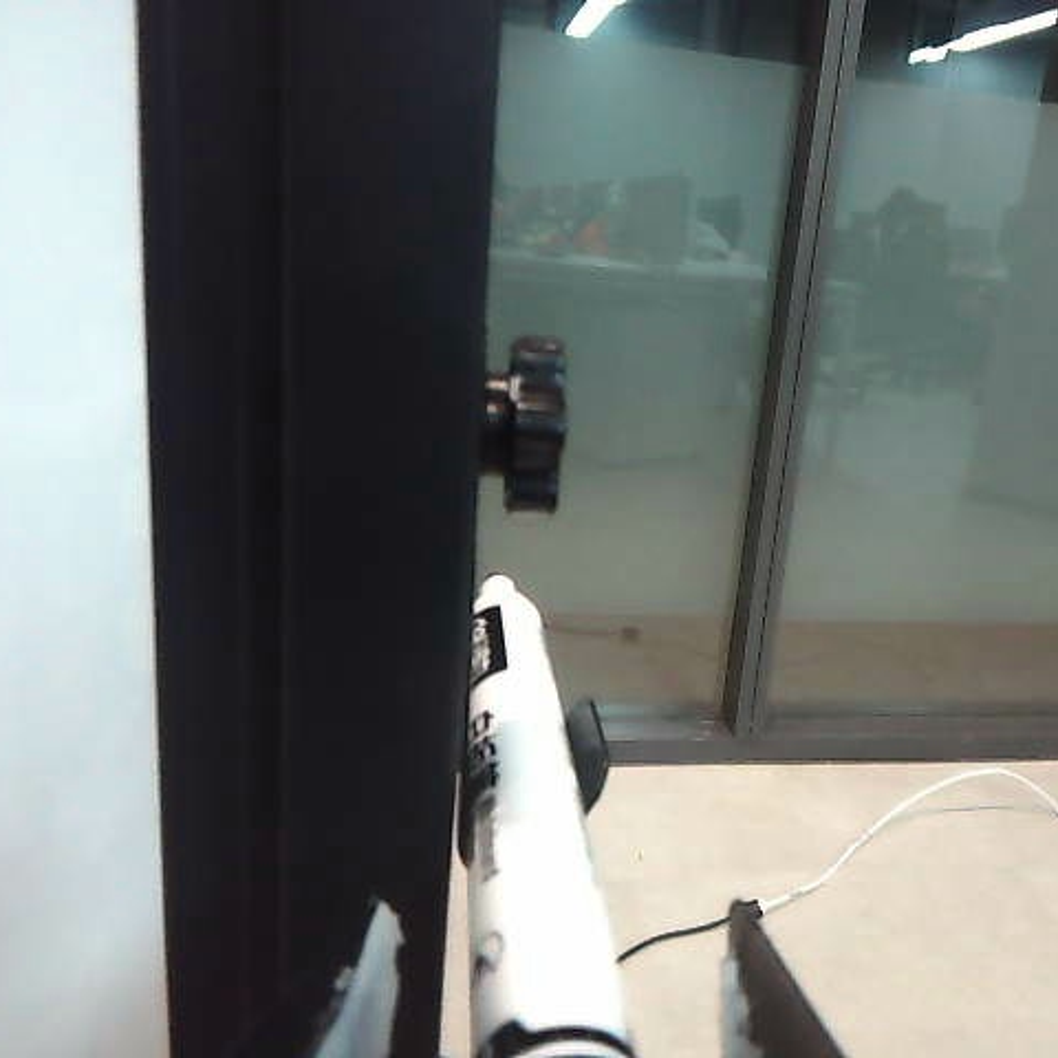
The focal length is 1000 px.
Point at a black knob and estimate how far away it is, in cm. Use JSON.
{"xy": [527, 417], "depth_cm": 11.7}
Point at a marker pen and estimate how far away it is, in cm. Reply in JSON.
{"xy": [527, 882], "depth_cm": 10.7}
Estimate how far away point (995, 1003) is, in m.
1.32
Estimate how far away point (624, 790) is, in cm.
171.0
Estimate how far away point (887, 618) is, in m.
1.79
